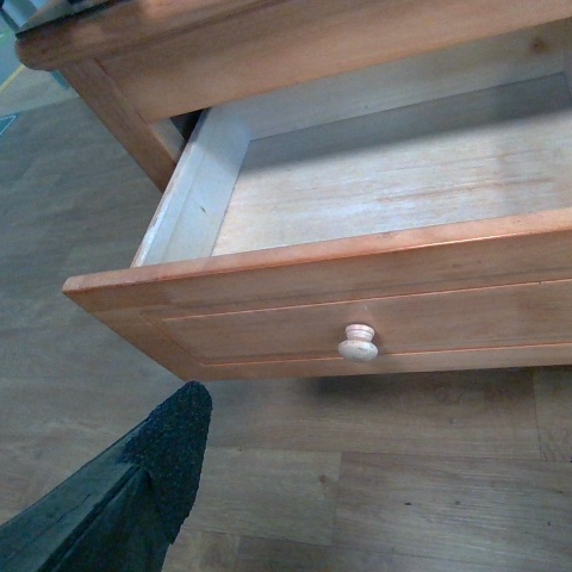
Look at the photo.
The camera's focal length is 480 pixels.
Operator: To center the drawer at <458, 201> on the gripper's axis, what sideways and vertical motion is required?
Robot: right: 0.081 metres; down: 0.062 metres
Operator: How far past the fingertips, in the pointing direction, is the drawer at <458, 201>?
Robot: ~0.300 metres
